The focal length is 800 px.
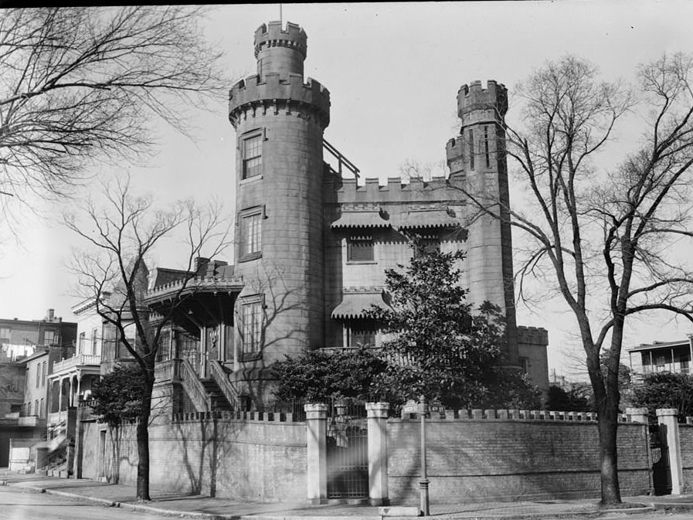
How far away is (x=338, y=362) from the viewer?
31.4 m

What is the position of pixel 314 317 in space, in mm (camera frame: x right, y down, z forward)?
(-1359, 2453, 34289)

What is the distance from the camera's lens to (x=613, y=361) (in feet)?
75.7

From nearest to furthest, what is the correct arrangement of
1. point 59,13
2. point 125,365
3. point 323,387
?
point 59,13
point 323,387
point 125,365

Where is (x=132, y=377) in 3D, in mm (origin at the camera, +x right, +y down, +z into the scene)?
(-9277, 5090, 34675)

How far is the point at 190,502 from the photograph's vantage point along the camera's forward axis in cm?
2506

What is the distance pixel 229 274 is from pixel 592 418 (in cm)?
1775

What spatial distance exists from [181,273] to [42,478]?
12161 mm

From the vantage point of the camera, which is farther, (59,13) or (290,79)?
(290,79)

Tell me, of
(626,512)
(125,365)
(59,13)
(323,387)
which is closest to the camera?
(59,13)

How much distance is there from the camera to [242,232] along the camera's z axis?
117 ft

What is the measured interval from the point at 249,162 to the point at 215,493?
50.6ft

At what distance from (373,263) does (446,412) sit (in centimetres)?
1211

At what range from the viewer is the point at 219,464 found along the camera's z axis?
2666cm

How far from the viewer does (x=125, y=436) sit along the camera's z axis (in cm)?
3330

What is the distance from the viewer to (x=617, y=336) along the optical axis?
2335 centimetres

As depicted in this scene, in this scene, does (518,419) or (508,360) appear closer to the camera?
(518,419)

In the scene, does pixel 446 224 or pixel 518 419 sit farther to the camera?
pixel 446 224

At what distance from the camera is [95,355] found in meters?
53.2

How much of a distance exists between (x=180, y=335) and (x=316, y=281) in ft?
28.7

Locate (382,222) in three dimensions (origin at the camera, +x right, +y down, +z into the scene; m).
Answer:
(1.60, -1.71, 36.02)

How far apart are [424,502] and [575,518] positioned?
4.10m

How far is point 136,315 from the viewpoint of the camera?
85.4ft
